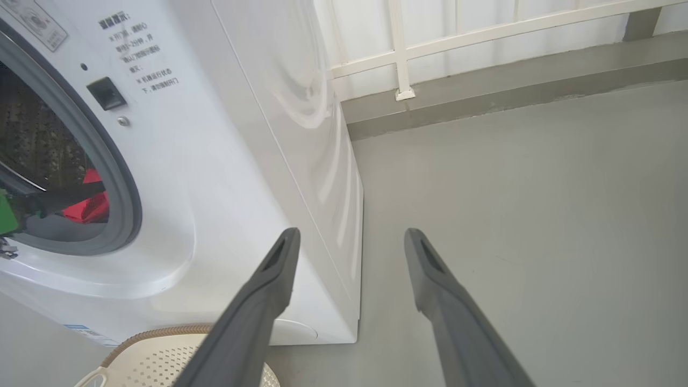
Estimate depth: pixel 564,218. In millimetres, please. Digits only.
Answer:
541
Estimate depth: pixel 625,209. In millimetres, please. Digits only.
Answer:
513
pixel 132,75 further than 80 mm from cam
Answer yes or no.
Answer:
yes
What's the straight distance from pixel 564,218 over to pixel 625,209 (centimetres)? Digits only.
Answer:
11.8
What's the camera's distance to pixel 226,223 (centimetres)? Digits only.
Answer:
26.2
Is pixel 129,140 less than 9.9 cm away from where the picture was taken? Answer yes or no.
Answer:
no
